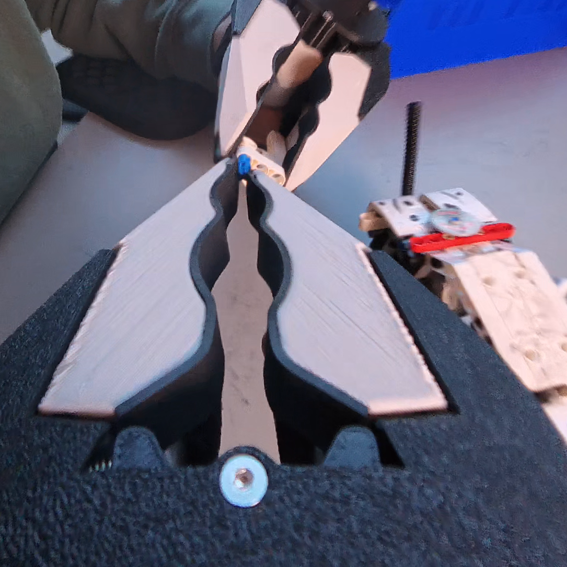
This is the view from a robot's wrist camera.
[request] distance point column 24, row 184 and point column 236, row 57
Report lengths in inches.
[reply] Approximately 8.3 in.
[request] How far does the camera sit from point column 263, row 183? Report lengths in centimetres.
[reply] Depth: 11.9 cm.
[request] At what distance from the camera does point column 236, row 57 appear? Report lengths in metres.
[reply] 0.176 m or so.
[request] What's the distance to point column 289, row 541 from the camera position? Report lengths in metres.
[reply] 0.053 m from the camera.
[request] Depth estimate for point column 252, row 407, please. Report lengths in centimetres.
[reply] Roughly 24.2 cm from the viewpoint.
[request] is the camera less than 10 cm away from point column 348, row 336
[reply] Yes
